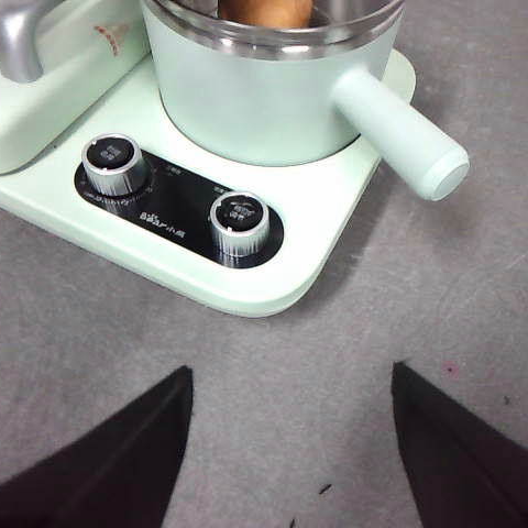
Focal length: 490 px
wrist cam up-down from the gripper axis to the steamer near 261,99: Up by 57mm.
the steamer near 261,99 L/R of the fingertips: Left.
jaw tips to the steamer near 261,99 forward along the gripper's pointing direction: 183mm.
